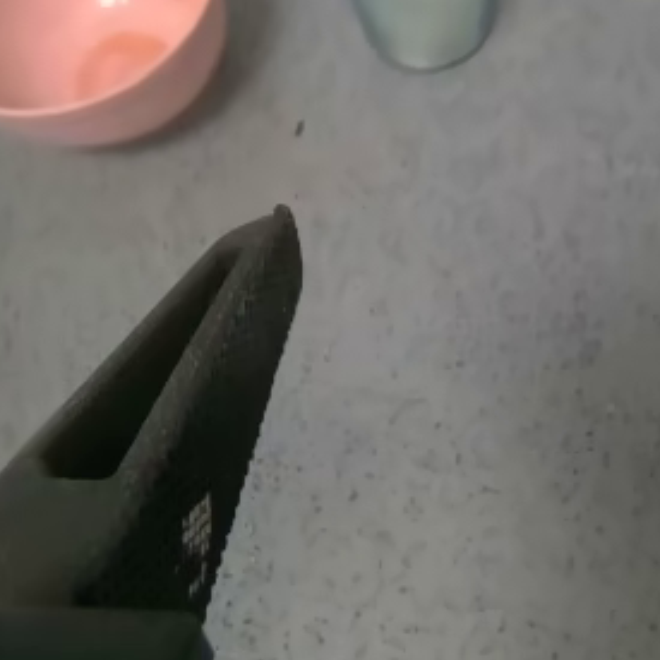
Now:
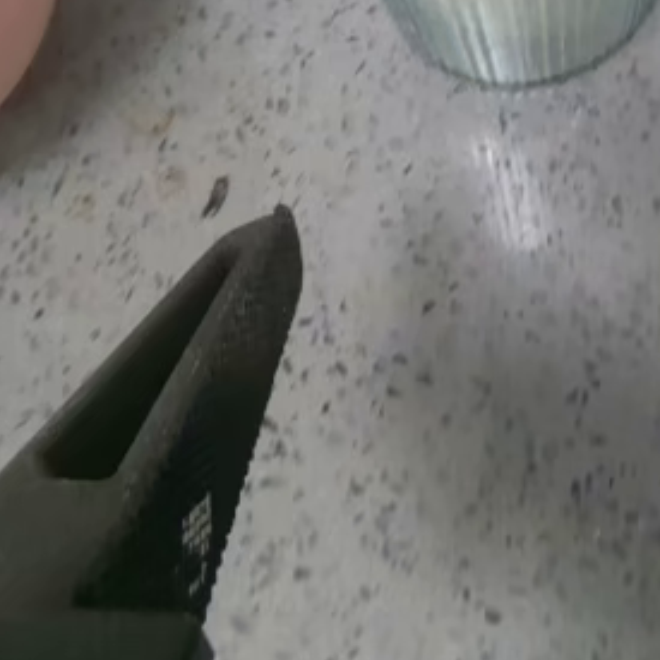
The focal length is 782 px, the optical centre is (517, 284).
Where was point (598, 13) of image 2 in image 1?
[460, 28]
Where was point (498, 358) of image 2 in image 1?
[437, 176]
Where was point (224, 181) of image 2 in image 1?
[301, 123]
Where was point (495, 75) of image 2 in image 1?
[419, 62]
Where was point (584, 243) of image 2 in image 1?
[468, 127]
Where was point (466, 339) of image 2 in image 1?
[422, 171]
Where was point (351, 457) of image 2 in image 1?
[379, 223]
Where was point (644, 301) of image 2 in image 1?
[497, 145]
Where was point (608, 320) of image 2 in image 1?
[483, 155]
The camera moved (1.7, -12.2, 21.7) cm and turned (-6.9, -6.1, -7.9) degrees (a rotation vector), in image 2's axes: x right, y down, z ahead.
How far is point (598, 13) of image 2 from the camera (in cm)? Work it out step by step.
Same point in image 1: (460, 28)
Lens distortion: small
Corrected for the turn = (460, 28) rotated by (6.9, 6.1, 7.9) degrees = (587, -81)
Shift in y = -81 - 13 = -94 px
Pixels from centre = -81 - 284 = -365 px
Depth = (focal length · move down - pixels from centre · move ahead) / shift = (782 · (-12.2) - (-365) · 21.7) / (-94) = (-9540.4 - (-7920.5)) / (-94) = -1619.9 / (-94) = 17.2 cm
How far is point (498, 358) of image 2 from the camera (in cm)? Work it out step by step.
Same point in image 1: (437, 176)
Lens distortion: small
Corrected for the turn = (437, 176) rotated by (6.9, 6.1, 7.9) degrees = (542, 74)
Shift in y = 74 - 358 = -284 px
Pixels from centre = 74 - 284 = -210 px
Depth = (focal length · move down - pixels from centre · move ahead) / shift = (782 · (-12.2) - (-210) · 21.7) / (-284) = (-9540.4 - (-4557)) / (-284) = -4983.4 / (-284) = 17.5 cm
